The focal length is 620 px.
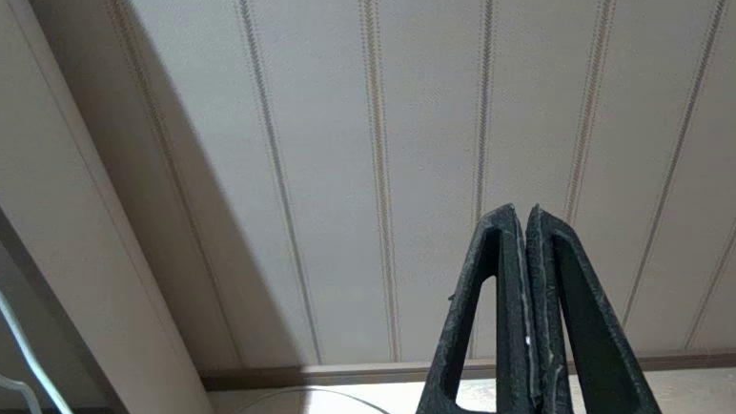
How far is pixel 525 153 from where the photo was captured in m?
0.662

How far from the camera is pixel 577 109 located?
615 millimetres

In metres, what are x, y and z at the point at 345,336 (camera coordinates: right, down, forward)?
(-0.031, 0.195, 0.929)

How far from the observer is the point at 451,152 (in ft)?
2.226

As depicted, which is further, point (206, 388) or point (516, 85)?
point (206, 388)

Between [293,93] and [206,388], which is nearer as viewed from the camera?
[293,93]

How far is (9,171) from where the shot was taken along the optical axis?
1.819 ft

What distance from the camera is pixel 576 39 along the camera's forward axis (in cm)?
56.9

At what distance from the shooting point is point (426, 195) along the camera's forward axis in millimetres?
723

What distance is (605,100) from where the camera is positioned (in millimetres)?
603

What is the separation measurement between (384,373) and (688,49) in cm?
62.3

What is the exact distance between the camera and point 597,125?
2.047 feet

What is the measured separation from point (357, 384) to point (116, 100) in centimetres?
50.5

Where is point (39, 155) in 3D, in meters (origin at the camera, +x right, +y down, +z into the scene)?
(-0.287, -0.044, 0.599)

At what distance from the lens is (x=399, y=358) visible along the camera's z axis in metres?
0.949

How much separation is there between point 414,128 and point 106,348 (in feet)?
1.288

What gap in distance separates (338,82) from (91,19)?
237mm

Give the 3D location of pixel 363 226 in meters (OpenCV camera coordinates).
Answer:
(-0.002, 0.025, 0.771)

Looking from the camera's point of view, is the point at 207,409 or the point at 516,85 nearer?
the point at 516,85

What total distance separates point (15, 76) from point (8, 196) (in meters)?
0.107

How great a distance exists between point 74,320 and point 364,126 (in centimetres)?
33.8
